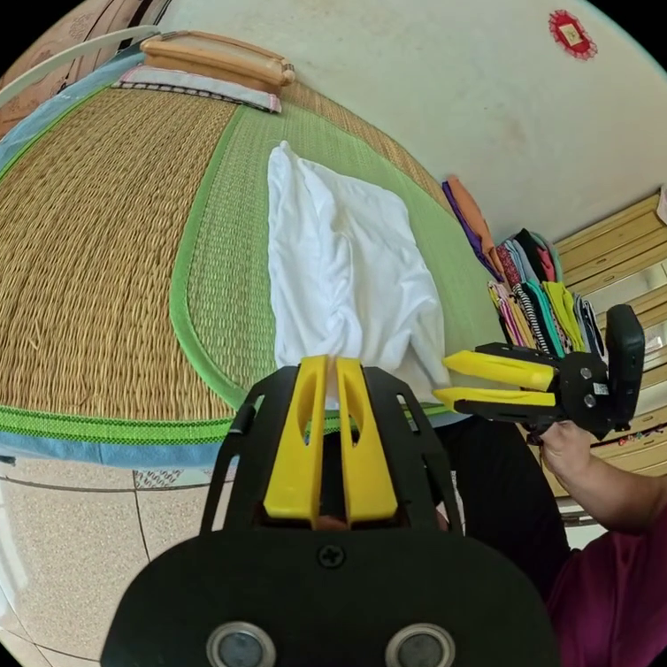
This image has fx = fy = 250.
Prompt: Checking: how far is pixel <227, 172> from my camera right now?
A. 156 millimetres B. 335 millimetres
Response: B

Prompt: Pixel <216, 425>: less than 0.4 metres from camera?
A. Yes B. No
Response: A

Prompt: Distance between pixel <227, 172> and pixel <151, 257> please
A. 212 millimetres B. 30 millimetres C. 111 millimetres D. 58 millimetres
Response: A

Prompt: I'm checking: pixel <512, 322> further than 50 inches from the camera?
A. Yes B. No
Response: B

